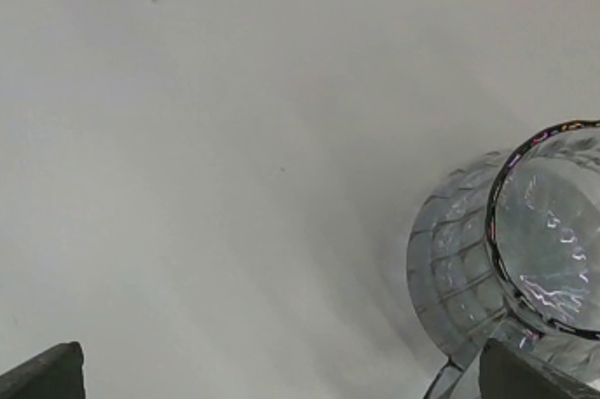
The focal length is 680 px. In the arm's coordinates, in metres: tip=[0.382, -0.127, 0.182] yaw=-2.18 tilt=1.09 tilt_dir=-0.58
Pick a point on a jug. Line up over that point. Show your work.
Jug: at (564, 248)
Going straight down, the gripper lands at: (306, 389)
Error right in the picture ≈ 0.123 m
Error up in the picture ≈ 0.064 m
Picture right, in the arm's axes = (cos(yaw), sin(yaw)) = (cos(-2.18), sin(-2.18)) = (-0.572, -0.820)
Picture up, in the arm's axes = (-sin(yaw), cos(yaw)) = (0.820, -0.572)
Move = error right × picture right + error up × picture up = 0.123 × (-0.572, -0.820) + 0.064 × (0.820, -0.572) = (-0.018, -0.137) m
New position = tip + move = (0.382, -0.127) + (-0.018, -0.137) = (0.364, -0.264) m
Length of the move = √((-0.018)² + (-0.137)²) = 0.138 m
Lined up before the move (within 0.02 m)? 0.138 ≥ 0.02, so no
